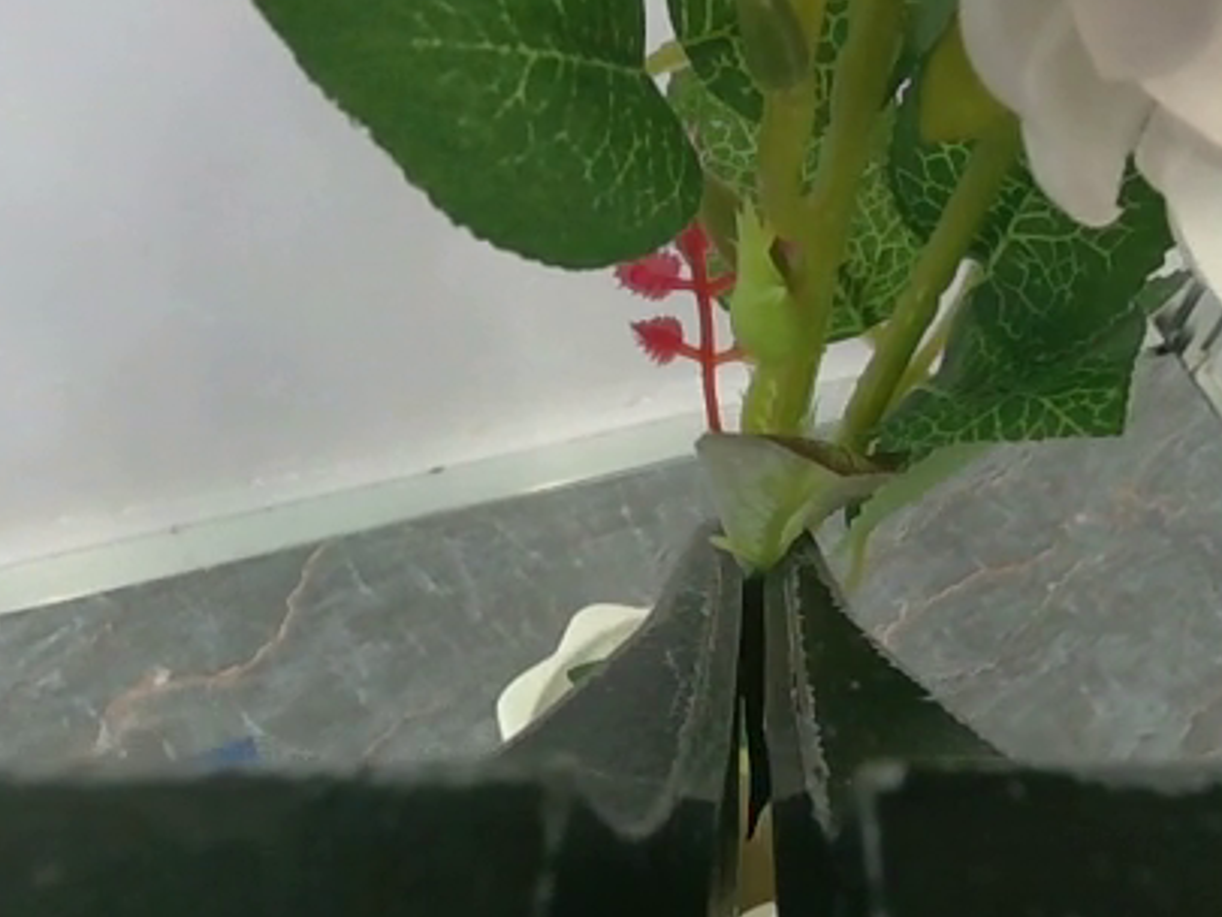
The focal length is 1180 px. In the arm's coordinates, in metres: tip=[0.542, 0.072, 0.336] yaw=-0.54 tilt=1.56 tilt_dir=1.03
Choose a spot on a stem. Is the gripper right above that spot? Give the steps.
Stem: pixel (997, 152)
Going straight down, the gripper lands at: (757, 553)
Error right in the image ≈ 0.018 m
Error up in the image ≈ 0.007 m
Image right, in the arm's axes = (cos(yaw), sin(yaw)) = (cos(-0.54), sin(-0.54)) = (0.858, -0.514)
Image up, in the arm's axes = (-sin(yaw), cos(yaw)) = (0.514, 0.858)
Move = error right × image right + error up × image up = 0.018 × (0.858, -0.514) + 0.007 × (0.514, 0.858) = (0.019, -0.003) m
New position = tip + move = (0.542, 0.072) + (0.019, -0.003) = (0.561, 0.069) m
Distance to move = √(0.019² + (-0.003)²) = 0.019 m
Lined up (within 0.02 m)? 0.019 < 0.02, so yes
